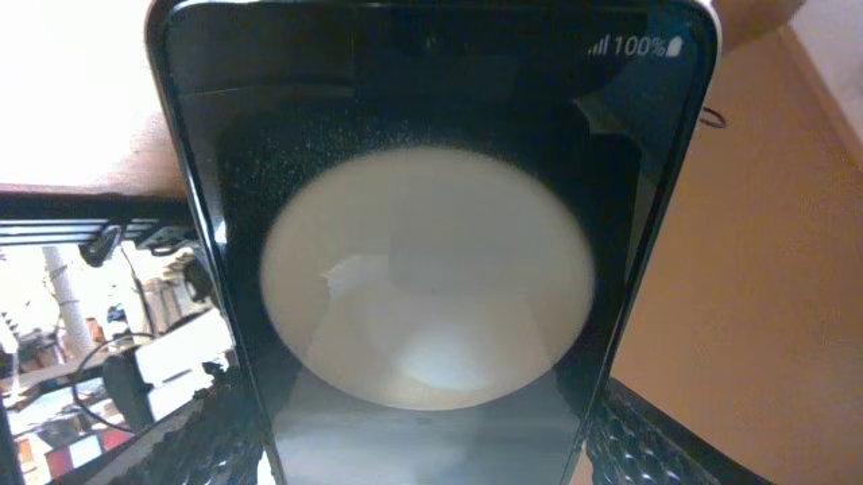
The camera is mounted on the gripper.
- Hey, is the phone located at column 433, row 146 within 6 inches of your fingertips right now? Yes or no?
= Yes.
